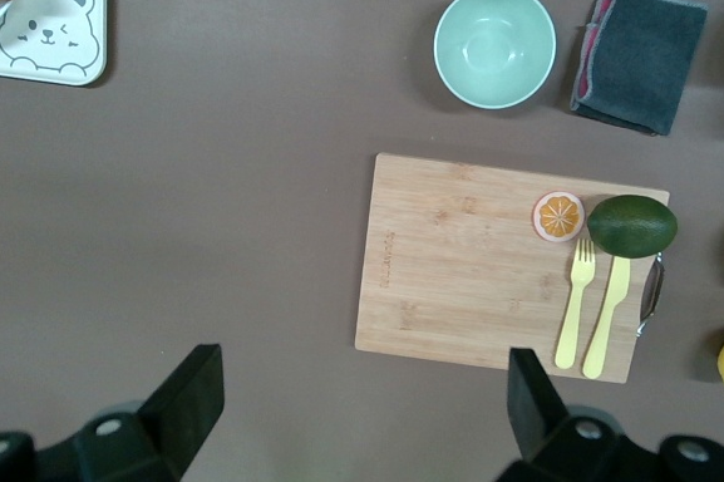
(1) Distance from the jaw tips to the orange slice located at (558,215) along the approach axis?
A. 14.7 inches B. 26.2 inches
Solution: A
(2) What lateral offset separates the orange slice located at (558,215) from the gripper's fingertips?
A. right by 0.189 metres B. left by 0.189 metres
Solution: A
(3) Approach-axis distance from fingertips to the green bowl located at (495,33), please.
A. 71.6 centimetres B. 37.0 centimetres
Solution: B
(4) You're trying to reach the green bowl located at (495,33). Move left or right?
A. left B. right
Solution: B
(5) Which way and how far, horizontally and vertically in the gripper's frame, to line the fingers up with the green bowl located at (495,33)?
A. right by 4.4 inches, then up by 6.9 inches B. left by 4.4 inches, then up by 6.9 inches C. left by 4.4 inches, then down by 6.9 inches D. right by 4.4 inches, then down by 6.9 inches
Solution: A
